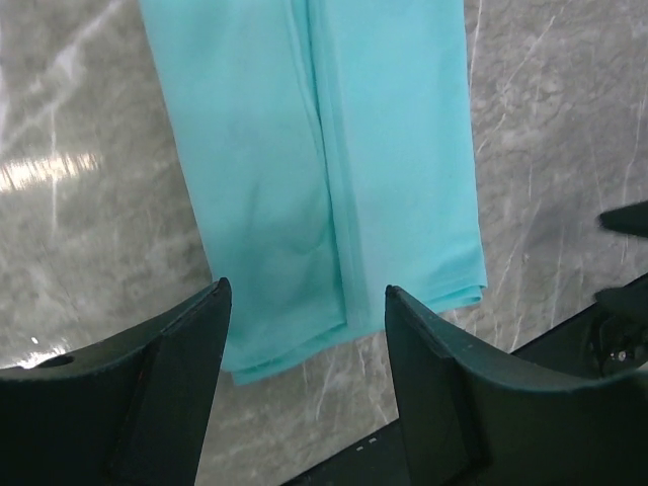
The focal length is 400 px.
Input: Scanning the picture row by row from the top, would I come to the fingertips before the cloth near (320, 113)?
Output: nope
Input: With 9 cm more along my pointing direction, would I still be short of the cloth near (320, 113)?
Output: yep
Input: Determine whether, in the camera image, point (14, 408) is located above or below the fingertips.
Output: below
